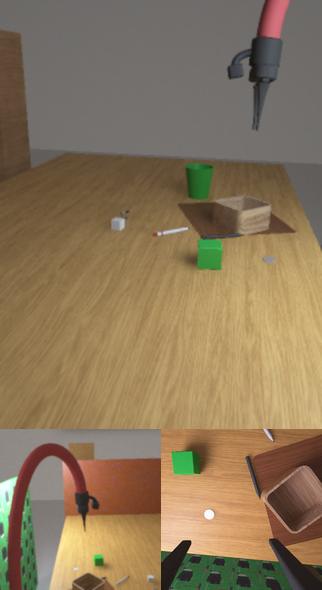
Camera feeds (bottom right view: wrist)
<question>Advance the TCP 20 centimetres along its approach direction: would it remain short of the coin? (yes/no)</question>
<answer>Yes</answer>
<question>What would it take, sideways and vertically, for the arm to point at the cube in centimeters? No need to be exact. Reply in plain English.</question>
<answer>Aligning the claw with the cube in the end effector's frame takes 9 centimetres left and 6 centimetres up.</answer>
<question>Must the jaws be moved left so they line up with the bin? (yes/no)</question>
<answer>No</answer>
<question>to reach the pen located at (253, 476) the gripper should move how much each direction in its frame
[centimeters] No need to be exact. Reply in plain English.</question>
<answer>The move that takes the tool tip to the pen located at (253, 476), in its own frame, is 5 centimetres right, 4 centimetres up and 23 centimetres forward.</answer>
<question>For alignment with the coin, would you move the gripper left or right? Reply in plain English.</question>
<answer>With respect to the fingers, the coin is located on the left.</answer>
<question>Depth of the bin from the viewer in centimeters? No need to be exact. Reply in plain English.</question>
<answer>In this image, the depth of the bin is roughly 32 centimetres.</answer>
